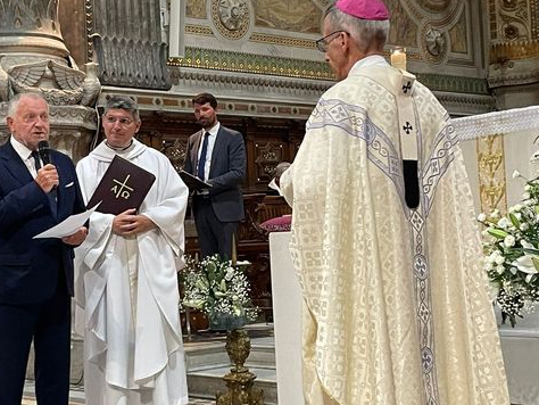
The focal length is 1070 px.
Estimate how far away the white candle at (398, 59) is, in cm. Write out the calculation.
Edges: (398, 46), (398, 68)
Actual size ~ 9.4 cm
Size in pixels = 68 - 46 = 22 px
Distance = focal length * actual size / size in pixels = 1070 * 9.4 / 22 = 457.2 cm
